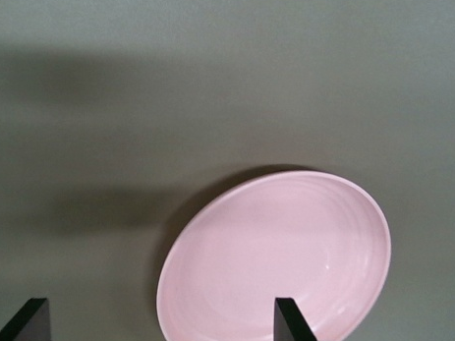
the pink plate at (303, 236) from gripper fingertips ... 18.8 centimetres
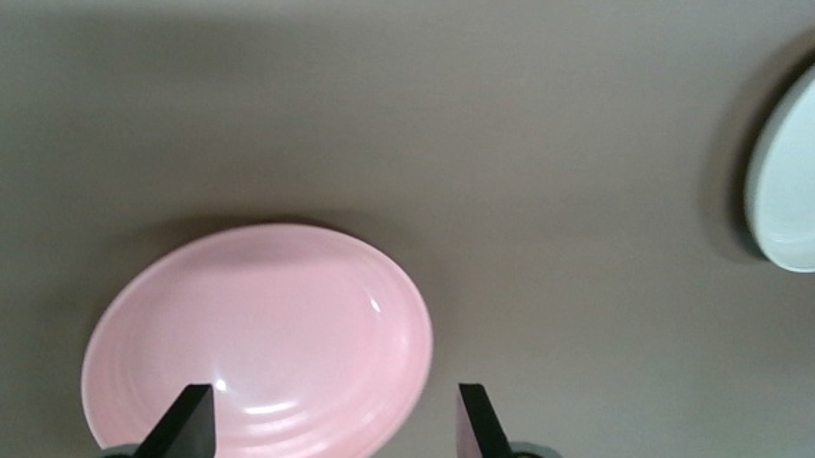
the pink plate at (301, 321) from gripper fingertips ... 17.1 centimetres
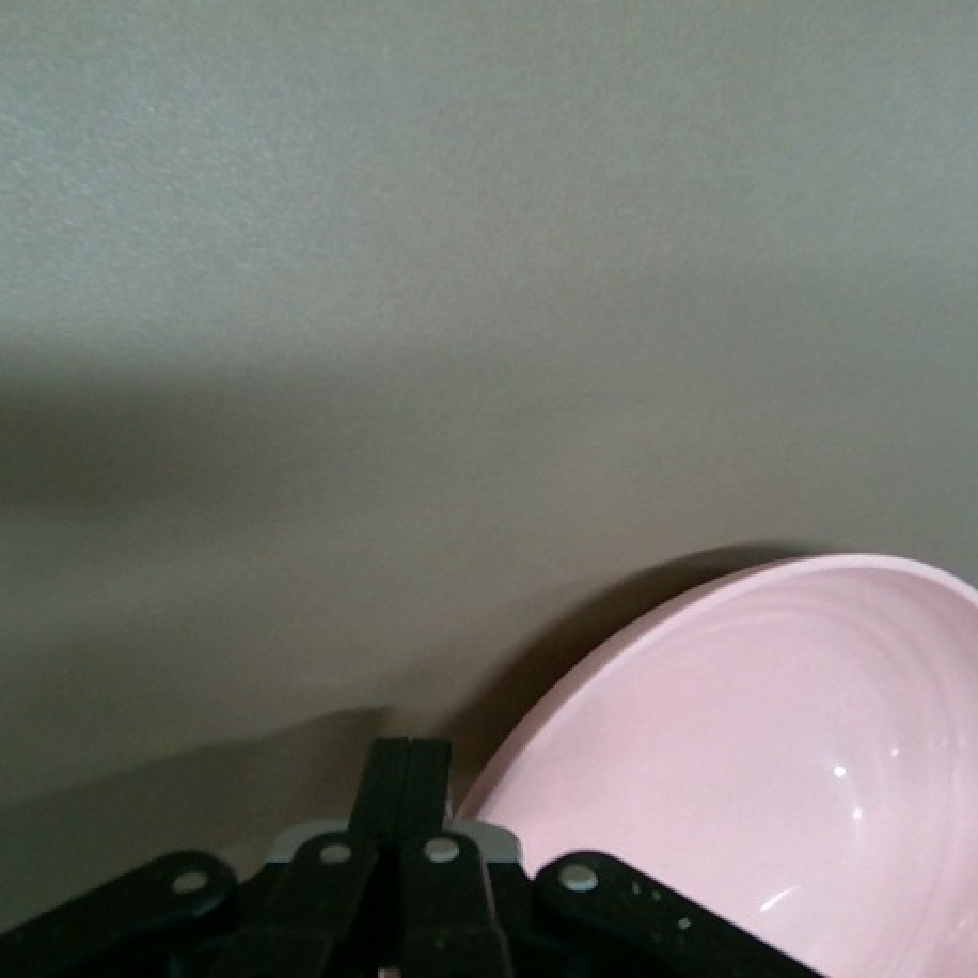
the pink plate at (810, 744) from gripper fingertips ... 12.3 centimetres
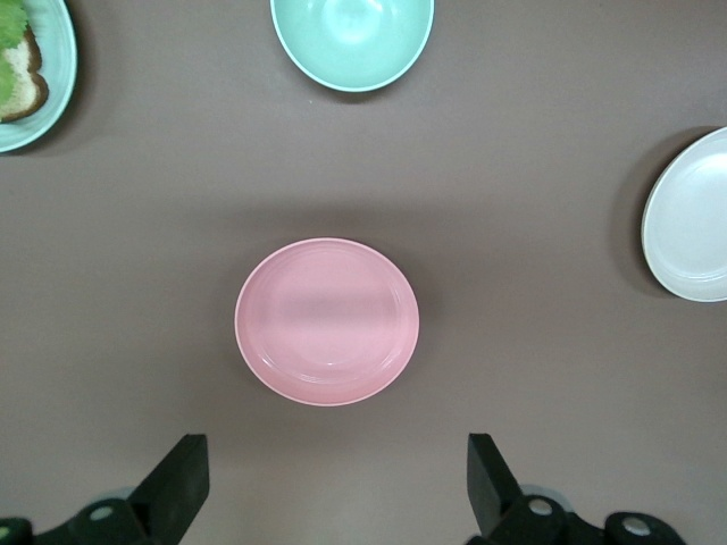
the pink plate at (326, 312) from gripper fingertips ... 33.4 centimetres
